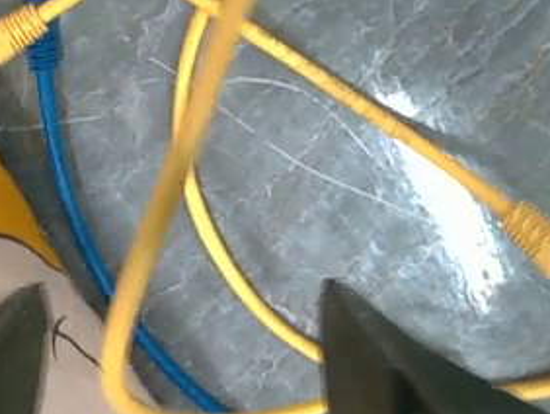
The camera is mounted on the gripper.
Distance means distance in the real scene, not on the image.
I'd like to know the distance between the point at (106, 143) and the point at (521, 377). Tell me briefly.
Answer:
Roughly 7.2 inches in a straight line.
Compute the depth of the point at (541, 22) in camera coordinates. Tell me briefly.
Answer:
Somewhere near 9.9 inches.
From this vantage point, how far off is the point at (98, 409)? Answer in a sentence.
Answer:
The camera is 11.5 inches from the point at (98, 409).
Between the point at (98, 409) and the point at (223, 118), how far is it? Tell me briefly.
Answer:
Straight line: 4.8 inches.
